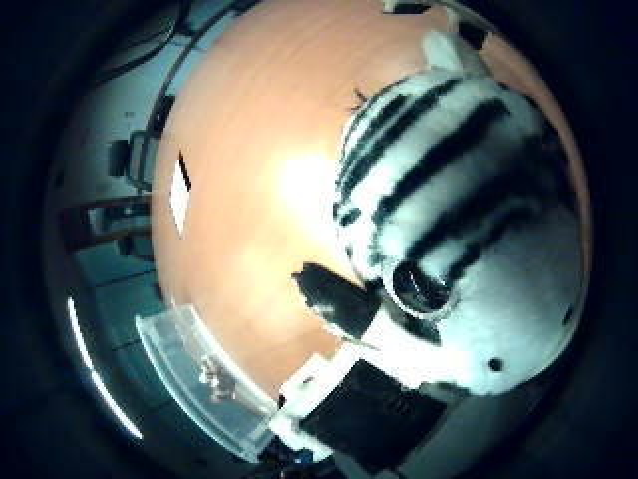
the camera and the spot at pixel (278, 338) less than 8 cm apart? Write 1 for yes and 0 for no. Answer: 0
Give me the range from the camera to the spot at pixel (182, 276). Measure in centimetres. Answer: 33.1
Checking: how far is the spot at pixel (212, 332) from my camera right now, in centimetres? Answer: 28.6
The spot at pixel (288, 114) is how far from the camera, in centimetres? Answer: 10.4
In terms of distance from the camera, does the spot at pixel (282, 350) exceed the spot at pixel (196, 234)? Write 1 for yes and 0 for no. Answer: 0
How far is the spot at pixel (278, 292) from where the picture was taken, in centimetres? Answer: 13.6
